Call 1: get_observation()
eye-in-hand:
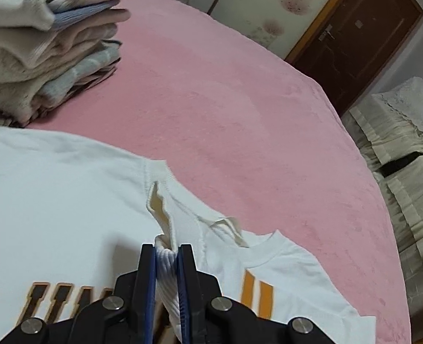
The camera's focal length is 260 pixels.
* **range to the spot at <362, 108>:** 1.727m
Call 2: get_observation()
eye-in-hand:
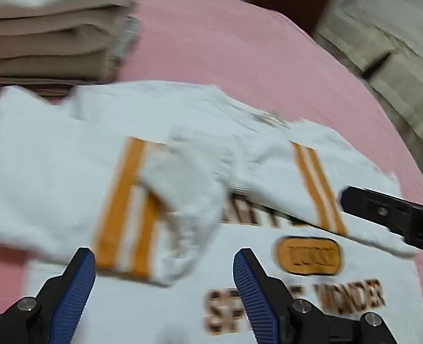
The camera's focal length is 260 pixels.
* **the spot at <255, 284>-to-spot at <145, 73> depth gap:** 0.284m
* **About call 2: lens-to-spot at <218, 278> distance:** 0.193m
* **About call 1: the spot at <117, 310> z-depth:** 0.068m
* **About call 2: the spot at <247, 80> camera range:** 0.461m
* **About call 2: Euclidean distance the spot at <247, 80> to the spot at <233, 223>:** 0.316m
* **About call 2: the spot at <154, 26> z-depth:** 0.534m
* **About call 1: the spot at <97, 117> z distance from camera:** 0.301m
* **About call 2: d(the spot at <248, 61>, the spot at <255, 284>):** 0.536m
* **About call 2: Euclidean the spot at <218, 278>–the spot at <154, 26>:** 0.557m
